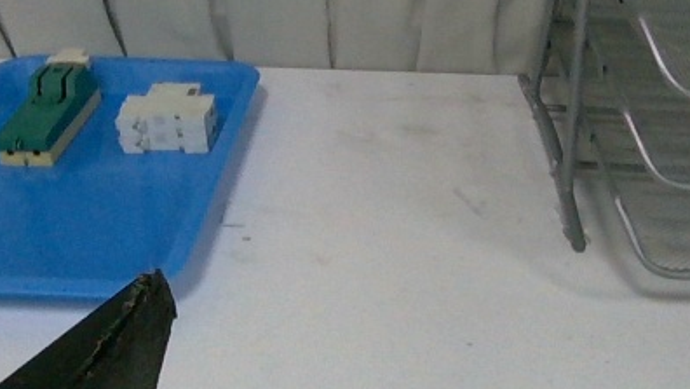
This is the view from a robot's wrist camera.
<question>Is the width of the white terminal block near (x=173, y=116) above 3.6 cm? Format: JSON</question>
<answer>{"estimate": true}</answer>
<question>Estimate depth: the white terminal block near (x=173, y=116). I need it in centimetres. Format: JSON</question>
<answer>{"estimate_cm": 59.0}</answer>
